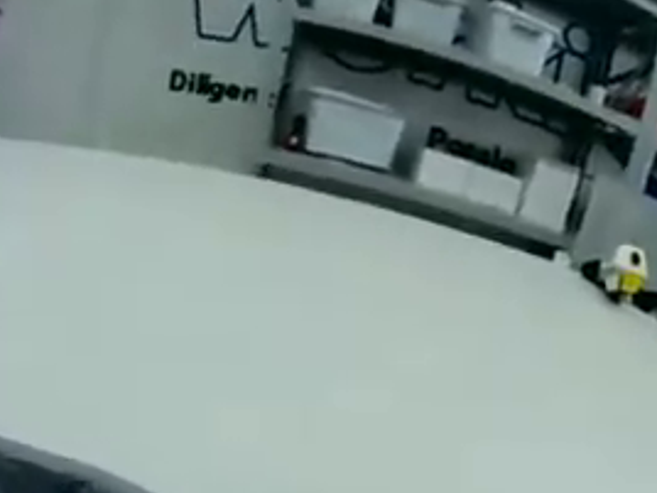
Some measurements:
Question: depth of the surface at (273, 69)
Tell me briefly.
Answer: About 243 cm.

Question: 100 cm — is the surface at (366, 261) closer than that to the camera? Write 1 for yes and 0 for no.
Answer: 1

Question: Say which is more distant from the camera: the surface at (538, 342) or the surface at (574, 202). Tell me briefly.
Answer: The surface at (574, 202) is the farther one.

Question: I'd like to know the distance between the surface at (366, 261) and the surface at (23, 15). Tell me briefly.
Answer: They're about 261 cm apart.

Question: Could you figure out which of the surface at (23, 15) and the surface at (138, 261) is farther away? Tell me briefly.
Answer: The surface at (23, 15).

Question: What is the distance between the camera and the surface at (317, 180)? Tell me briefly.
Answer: About 242 cm.

